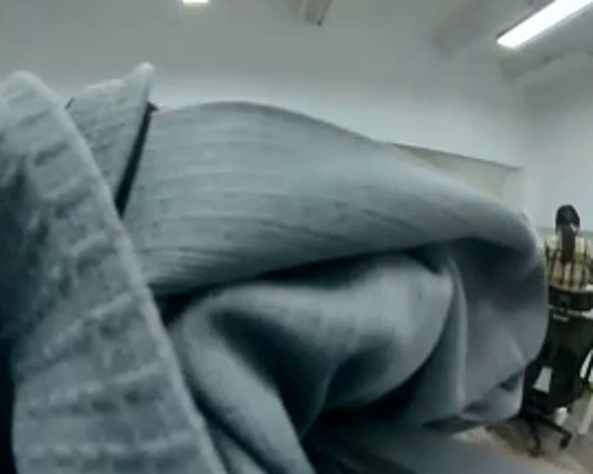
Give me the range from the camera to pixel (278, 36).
roughly 3.44 m

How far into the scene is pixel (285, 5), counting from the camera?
roughly 3.34 m

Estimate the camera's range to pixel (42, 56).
roughly 2.91 m

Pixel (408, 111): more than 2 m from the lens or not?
yes

